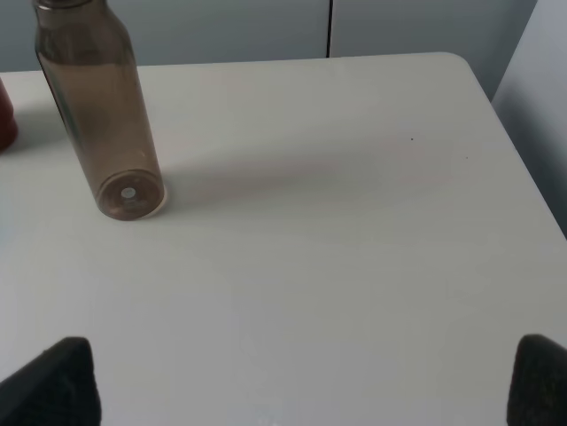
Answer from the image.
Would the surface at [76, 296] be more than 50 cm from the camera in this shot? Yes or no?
no
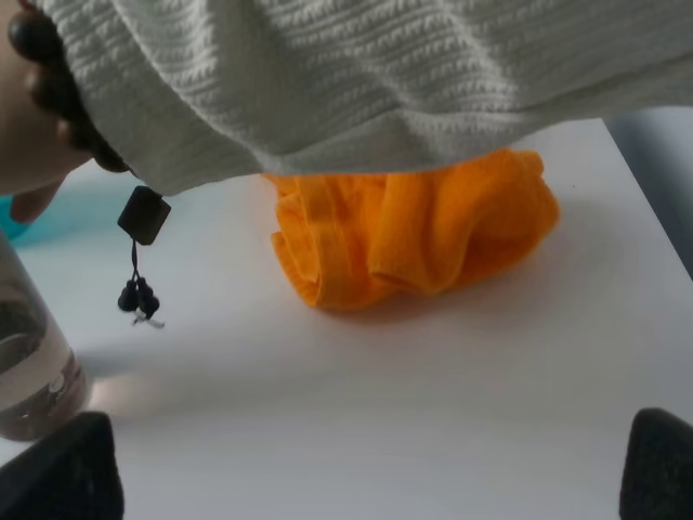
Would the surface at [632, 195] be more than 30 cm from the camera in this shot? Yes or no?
yes
